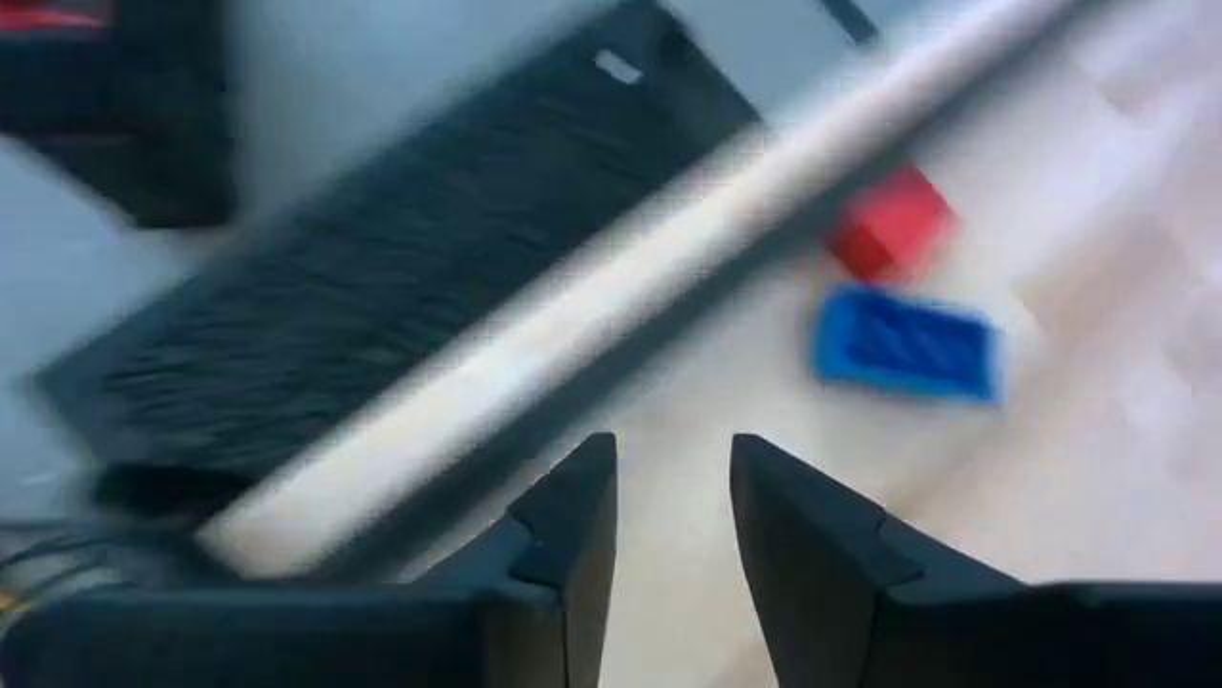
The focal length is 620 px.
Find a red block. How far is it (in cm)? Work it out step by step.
Pixel: (898, 218)
Edges: (859, 197), (925, 263)
Apparent span = sqrt((925 - 859)**2 + (263 - 197)**2) = 93 px
Physical span ~ 3.6 cm
Distance from the camera = focal length * physical span / apparent span = 620 * 3.6 / 93 = 24.0 cm
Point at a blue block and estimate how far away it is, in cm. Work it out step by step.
Pixel: (898, 344)
Edges: (818, 327), (995, 358)
Apparent span = sqrt((995 - 818)**2 + (358 - 327)**2) = 180 px
Physical span ~ 6.9 cm
Distance from the camera = focal length * physical span / apparent span = 620 * 6.9 / 180 = 23.8 cm
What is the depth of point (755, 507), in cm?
8.7
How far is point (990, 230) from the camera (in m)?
0.268
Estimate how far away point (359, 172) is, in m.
0.498
